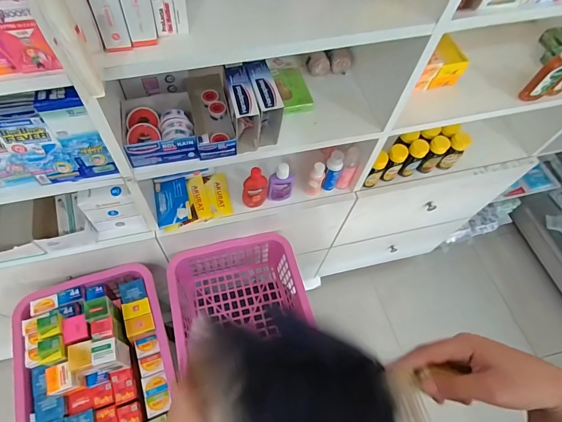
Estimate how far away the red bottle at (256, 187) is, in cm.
78.3
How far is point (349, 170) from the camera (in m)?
0.80
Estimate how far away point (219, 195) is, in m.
0.83
